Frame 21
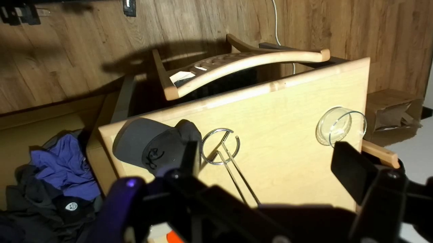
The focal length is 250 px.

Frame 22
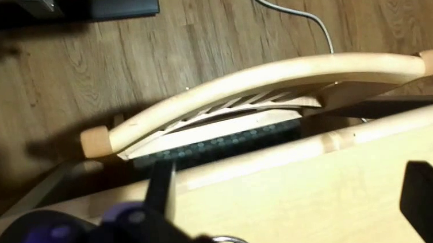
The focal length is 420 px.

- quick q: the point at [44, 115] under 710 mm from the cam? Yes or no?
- No.
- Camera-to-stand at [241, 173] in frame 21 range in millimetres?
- About 873 mm.
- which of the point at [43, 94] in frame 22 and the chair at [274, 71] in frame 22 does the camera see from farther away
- The point at [43, 94] in frame 22.
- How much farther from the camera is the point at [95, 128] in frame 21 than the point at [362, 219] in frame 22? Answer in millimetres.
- 194 mm.
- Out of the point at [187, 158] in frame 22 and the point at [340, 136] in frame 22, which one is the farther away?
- The point at [187, 158] in frame 22.
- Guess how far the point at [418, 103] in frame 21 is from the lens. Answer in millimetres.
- About 1890 mm.
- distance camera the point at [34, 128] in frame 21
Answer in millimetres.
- About 969 mm.
